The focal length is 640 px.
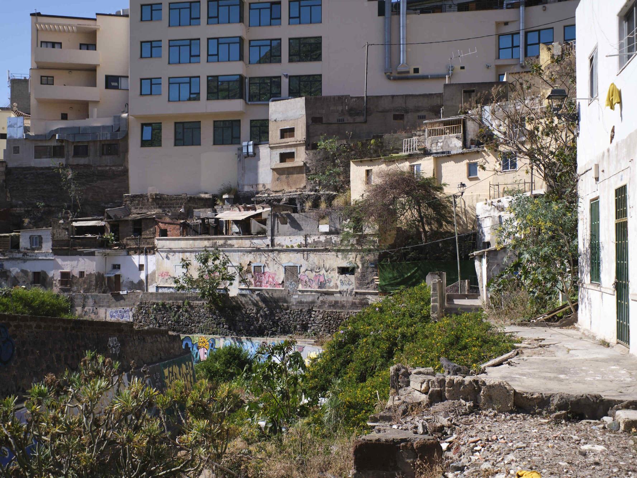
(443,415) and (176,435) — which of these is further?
(176,435)

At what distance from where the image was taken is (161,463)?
7872mm

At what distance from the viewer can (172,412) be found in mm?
15928

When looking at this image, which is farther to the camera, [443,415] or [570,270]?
[570,270]

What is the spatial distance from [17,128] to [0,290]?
52.3 ft

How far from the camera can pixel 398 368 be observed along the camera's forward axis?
27.4 ft

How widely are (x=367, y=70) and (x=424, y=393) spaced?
124ft

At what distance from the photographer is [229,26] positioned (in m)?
43.1

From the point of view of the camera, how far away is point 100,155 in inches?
1790

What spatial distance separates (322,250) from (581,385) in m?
23.7

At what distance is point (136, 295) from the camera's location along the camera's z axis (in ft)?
108

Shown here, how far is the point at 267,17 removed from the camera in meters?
44.1

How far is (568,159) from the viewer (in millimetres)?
16258

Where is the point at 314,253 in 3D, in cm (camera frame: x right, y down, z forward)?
(-19, 69, 3064)

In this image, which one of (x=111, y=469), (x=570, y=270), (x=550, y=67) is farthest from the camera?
(x=550, y=67)

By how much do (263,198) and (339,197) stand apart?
20.4 feet

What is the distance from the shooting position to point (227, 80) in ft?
141

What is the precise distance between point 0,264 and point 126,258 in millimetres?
7974

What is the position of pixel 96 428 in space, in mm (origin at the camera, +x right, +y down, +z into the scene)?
(-2592, 2214, 7454)

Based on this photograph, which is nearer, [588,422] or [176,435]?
[588,422]

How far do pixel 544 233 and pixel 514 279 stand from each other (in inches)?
69.8

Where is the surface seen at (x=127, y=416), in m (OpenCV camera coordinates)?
(-2.44, 2.27, 8.14)

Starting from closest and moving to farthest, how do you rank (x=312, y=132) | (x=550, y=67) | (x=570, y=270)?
(x=570, y=270), (x=550, y=67), (x=312, y=132)
